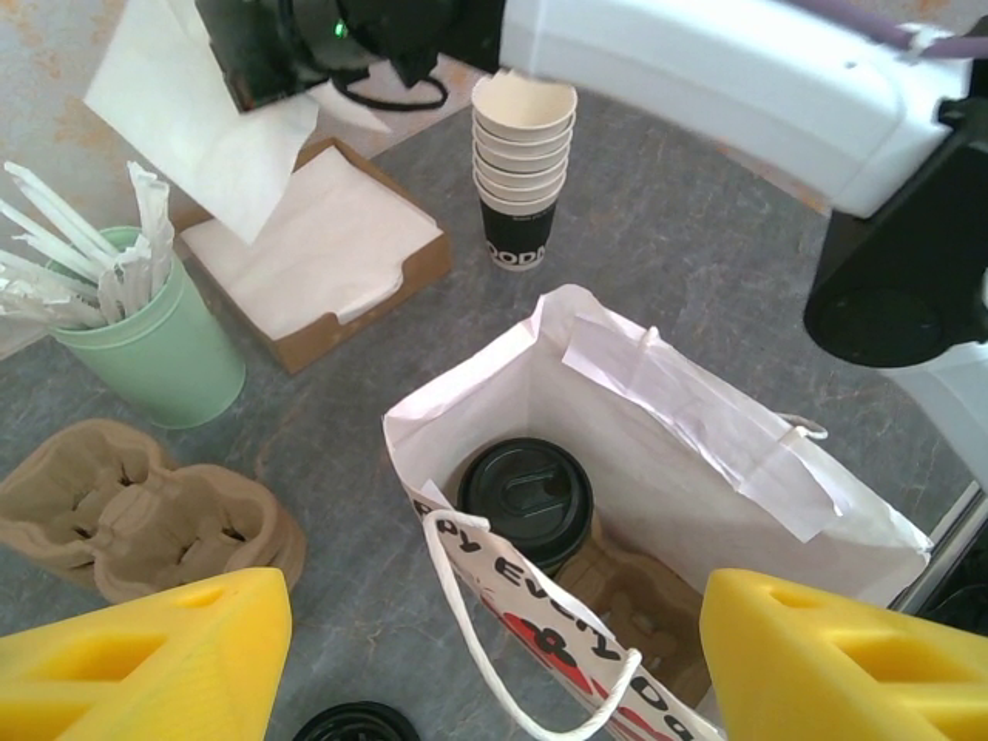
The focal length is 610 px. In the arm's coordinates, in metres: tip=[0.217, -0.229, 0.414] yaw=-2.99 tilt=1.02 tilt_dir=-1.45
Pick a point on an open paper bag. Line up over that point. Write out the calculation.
Open paper bag: pixel (695, 463)
Where the gripper would land: (484, 724)
Gap right in the picture ~ 0.112 m
Gap up in the picture ~ 0.111 m
Picture right, in the arm's axes = (cos(yaw), sin(yaw)) = (cos(-2.99), sin(-2.99)) = (-0.989, -0.151)
Picture up, in the arm's axes = (-sin(yaw), cos(yaw)) = (0.151, -0.989)
Move = gap right * picture right + gap up * picture up = 0.112 * (-0.989, -0.151) + 0.111 * (0.151, -0.989) = (-0.094, -0.127) m
Goal = tip + move = (0.217, -0.229) + (-0.094, -0.127) = (0.123, -0.356) m
Distance to move = sqrt((-0.094)**2 + (-0.127)**2) = 0.158 m
Lined up before the move (within 0.02 m)? 0.158 >= 0.02, so no
